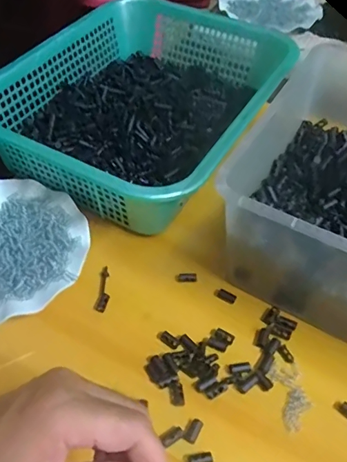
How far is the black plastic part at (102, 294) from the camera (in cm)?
47.5
